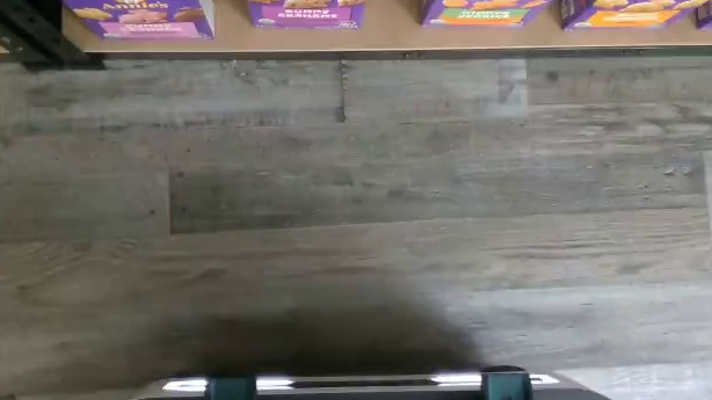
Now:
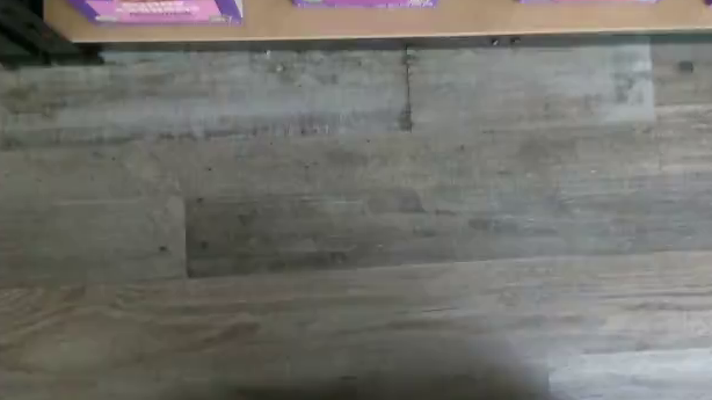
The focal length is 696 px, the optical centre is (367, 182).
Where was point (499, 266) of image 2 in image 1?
[410, 225]
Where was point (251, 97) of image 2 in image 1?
[220, 96]
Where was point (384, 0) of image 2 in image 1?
[320, 23]
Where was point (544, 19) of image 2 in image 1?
[441, 39]
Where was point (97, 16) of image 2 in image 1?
[106, 33]
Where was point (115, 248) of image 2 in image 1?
[114, 211]
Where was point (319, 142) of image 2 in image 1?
[273, 130]
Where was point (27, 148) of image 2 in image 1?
[45, 134]
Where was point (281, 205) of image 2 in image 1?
[243, 179]
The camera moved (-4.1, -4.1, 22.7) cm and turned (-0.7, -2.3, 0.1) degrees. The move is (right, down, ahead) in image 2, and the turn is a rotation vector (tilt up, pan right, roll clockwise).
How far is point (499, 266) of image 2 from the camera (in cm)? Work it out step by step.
Match in image 1: (410, 225)
Lens distortion: small
Without the rotation = (410, 225) rotated by (0.7, 2.3, -0.1) degrees = (438, 216)
Disparity in x = 438 - 499 = -61 px
Pixels from centre = 438 - 367 = 71 px
Depth = (focal length * move right - pixels from centre * move ahead) / disparity = (696 * (-4.1) - 71 * 22.7) / (-61) = (-2853.6 - 1611.7) / (-61) = -4465.3 / (-61) = 73.2 cm
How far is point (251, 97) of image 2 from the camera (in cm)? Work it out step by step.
Match in image 1: (220, 96)
Lens distortion: small
Without the rotation = (220, 96) rotated by (0.7, 2.3, -0.1) degrees = (249, 88)
Disparity in y = 88 - 97 = -9 px, too small to triangulate
Depth by eye ~ 74.3 cm
